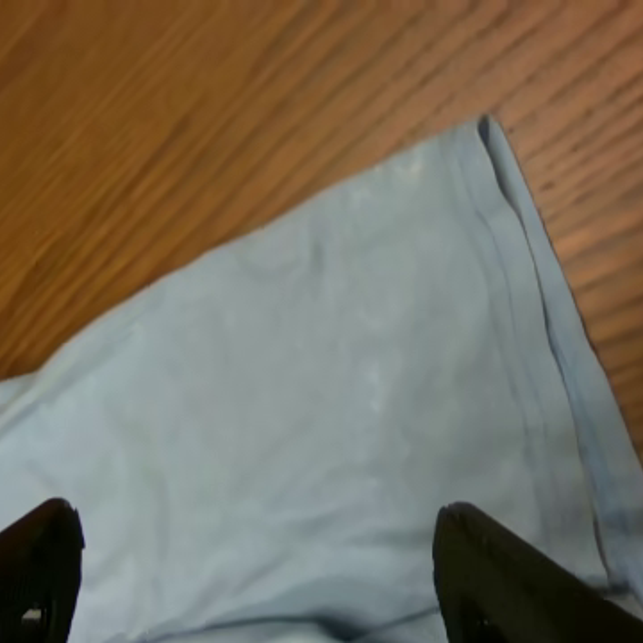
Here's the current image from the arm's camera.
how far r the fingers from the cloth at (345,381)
approximately 5.0 inches
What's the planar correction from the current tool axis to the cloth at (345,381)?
right: 1.3 inches; down: 1.6 inches
